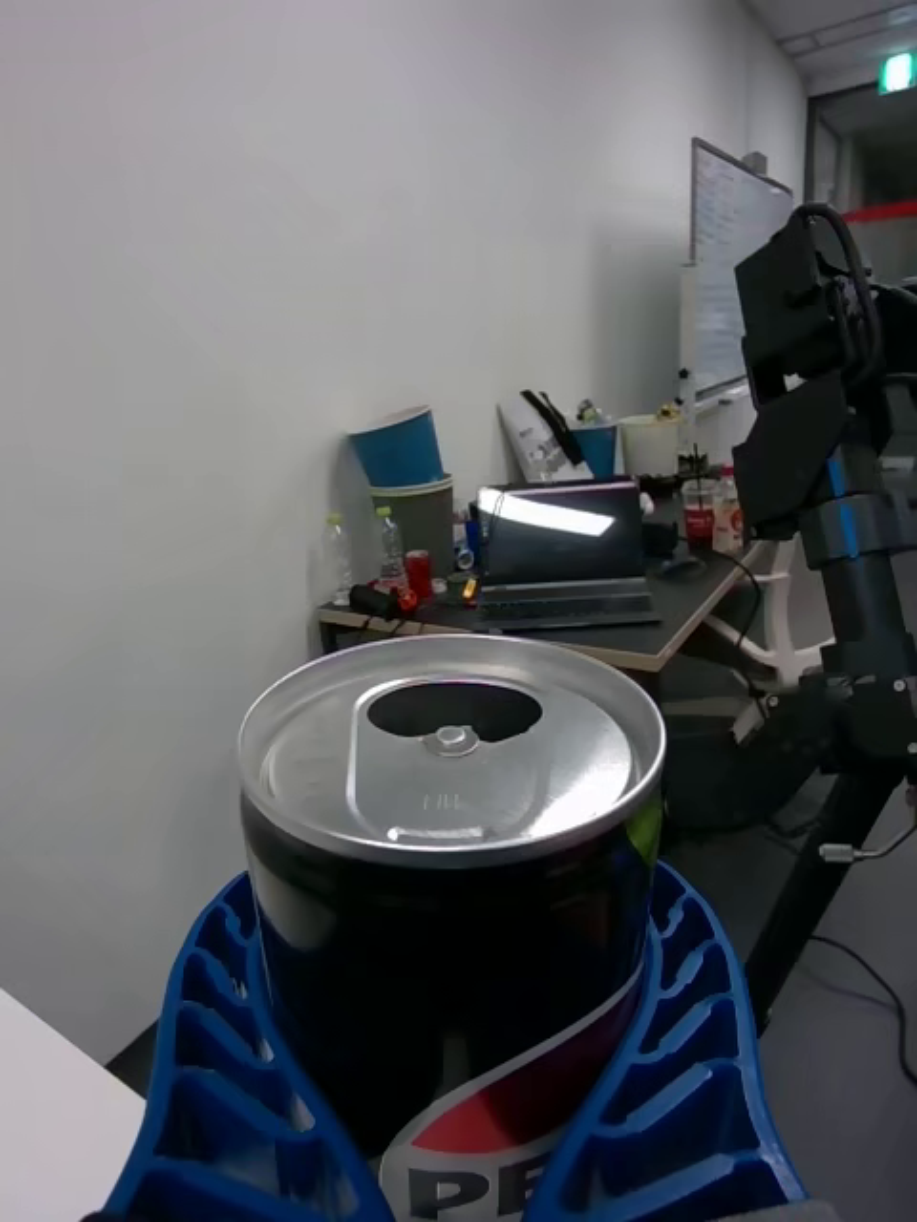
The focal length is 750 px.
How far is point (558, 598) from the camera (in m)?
1.574
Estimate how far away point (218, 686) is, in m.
1.511
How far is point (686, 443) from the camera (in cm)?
281.0
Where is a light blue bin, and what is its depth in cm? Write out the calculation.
Location: (402, 447)
Edges: (360, 457), (435, 442)
Size in pixels = √((435 - 360)² + (457 - 442)²) = 76 px
Physical size ≈ 17.7 cm
Distance = focal length × physical size / size in pixels = 750 × 17.7 / 76 = 174.7 cm
